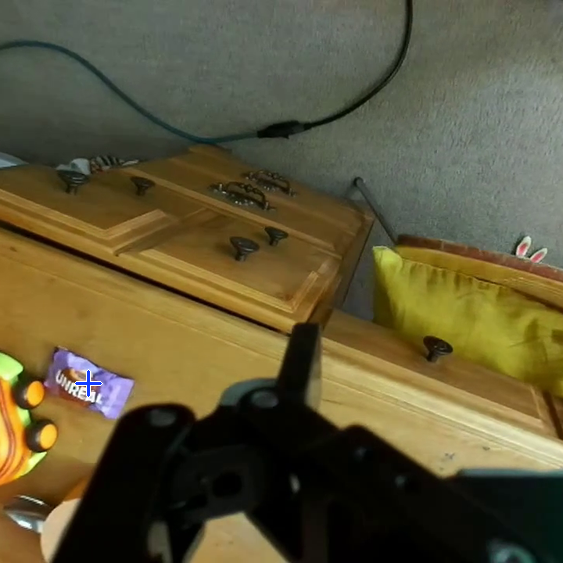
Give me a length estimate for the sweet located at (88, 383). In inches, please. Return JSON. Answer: {"result_in": 2.8}
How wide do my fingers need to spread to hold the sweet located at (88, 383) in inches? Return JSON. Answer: {"result_in": 1.4}
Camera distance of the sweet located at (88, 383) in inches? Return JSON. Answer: {"result_in": 19.5}
